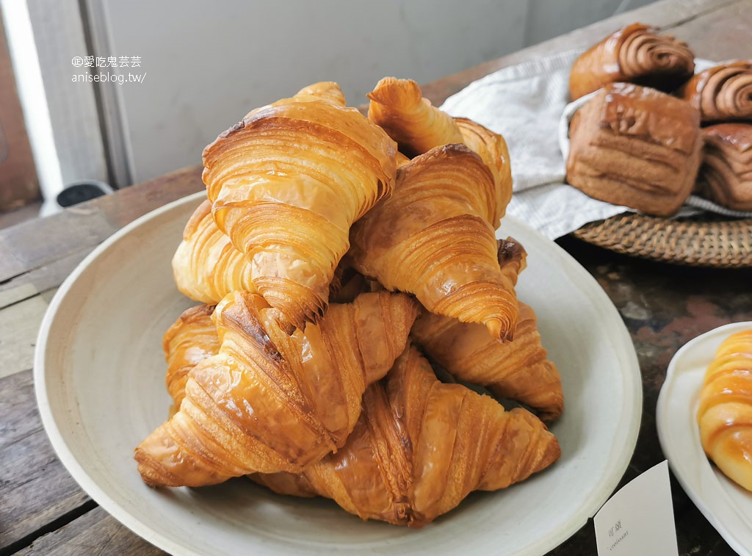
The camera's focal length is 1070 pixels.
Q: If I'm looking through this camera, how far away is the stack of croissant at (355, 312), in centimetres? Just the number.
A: 46.5
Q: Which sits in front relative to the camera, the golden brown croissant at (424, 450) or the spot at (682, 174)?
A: golden brown croissant at (424, 450)
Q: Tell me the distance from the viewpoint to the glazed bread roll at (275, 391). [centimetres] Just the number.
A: 44.2
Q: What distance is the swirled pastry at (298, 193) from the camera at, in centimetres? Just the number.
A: 43.2
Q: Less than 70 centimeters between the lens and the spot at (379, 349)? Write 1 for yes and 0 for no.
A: 1
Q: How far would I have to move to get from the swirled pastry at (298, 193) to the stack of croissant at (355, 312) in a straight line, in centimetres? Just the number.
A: 6.3
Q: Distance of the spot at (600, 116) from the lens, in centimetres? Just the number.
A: 69.3
